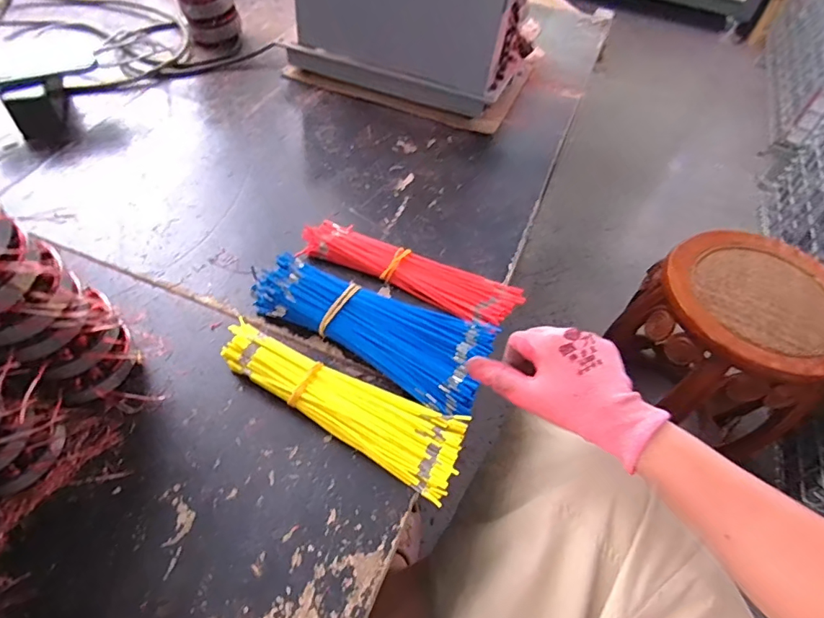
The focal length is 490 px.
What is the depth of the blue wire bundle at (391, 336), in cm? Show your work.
Edges: (256, 273), (488, 355)
True size ≈ 24.5 cm
Size in pixels = √((488 - 256)² + (355 - 273)²) = 246 px
Distance from the camera = focal length × true size / size in pixels = 490 × 24.5 / 246 = 48.8 cm
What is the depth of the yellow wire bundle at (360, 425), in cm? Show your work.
Edges: (220, 352), (459, 456)
True size ≈ 23.9 cm
Size in pixels = √((459 - 220)² + (456 - 352)²) = 261 px
Distance from the camera = focal length × true size / size in pixels = 490 × 23.9 / 261 = 44.9 cm
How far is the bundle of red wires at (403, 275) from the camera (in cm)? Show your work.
Edges: (302, 235), (512, 312)
True size ≈ 24.6 cm
Size in pixels = √((512 - 302)² + (312 - 235)²) = 224 px
Distance from the camera = focal length × true size / size in pixels = 490 × 24.6 / 224 = 53.8 cm
